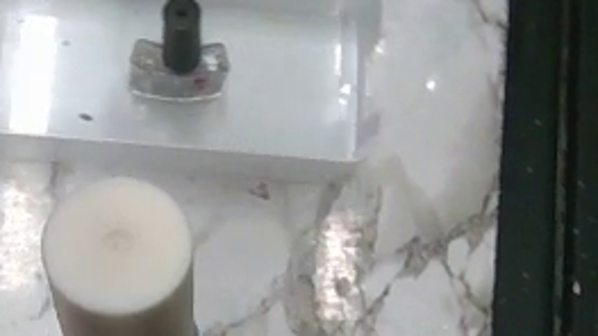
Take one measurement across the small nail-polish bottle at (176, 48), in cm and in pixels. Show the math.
Actual size ≈ 3.8 cm
Endpoints: (133, 48), (226, 48)
Size in pixels = 226 - 133 = 93 px
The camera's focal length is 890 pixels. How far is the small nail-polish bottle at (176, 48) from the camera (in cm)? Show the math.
Distance from the camera = focal length * actual size / size in pixels = 890 * 3.8 / 93 = 36.4 cm
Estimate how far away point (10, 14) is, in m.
0.39
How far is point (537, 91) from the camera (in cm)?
41.4
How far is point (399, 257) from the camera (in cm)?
39.5
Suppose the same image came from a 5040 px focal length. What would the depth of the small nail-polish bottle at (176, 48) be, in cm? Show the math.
Distance from the camera = focal length * actual size / size in pixels = 5040 * 3.8 / 93 = 205.9 cm
